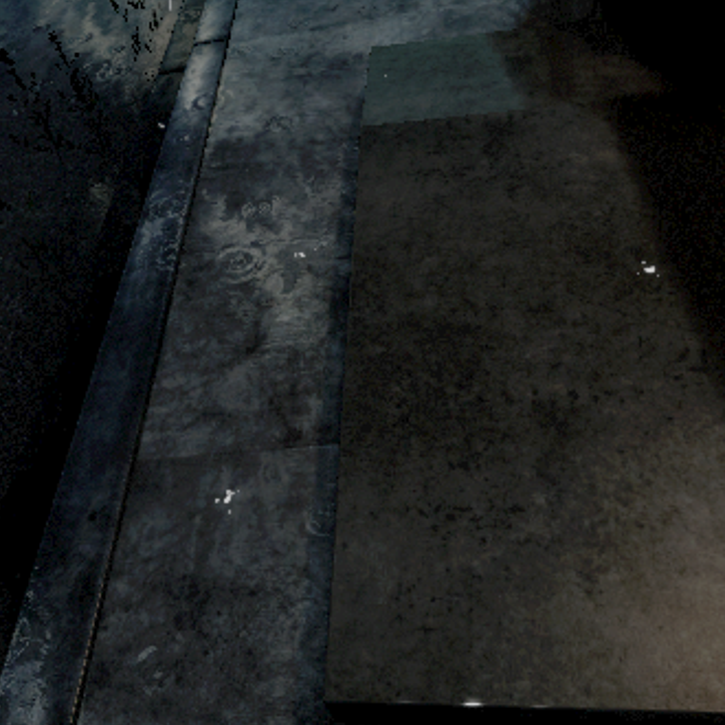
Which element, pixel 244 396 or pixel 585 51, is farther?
pixel 585 51

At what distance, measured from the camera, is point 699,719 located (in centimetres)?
219

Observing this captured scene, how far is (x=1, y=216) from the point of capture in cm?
500

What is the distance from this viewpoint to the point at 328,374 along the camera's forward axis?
11.0 ft

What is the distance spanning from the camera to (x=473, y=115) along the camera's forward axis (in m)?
4.13

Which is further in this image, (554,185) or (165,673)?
(554,185)

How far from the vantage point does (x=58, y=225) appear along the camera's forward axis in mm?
4834

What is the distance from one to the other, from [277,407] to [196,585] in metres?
0.83

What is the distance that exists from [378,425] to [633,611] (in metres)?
1.06

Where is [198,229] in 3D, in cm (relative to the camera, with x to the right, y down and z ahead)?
(-100, -82, 416)

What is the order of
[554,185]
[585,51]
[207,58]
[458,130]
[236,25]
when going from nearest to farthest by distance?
[554,185]
[458,130]
[585,51]
[207,58]
[236,25]

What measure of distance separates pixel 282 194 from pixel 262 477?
1959mm

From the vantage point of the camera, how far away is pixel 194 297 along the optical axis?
3795 mm

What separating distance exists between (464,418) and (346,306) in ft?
3.42

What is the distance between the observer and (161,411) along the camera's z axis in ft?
10.9

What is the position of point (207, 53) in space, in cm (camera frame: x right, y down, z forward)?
(-131, -262, 561)

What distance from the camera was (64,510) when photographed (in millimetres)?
3044

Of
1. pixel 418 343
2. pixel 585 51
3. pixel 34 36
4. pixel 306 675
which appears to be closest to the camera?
pixel 306 675

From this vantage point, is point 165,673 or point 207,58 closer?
point 165,673

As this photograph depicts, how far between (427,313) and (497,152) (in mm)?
1257

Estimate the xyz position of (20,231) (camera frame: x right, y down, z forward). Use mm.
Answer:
(-2453, -941, 4841)

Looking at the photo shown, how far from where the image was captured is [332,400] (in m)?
3.25

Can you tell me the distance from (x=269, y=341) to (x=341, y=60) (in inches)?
113
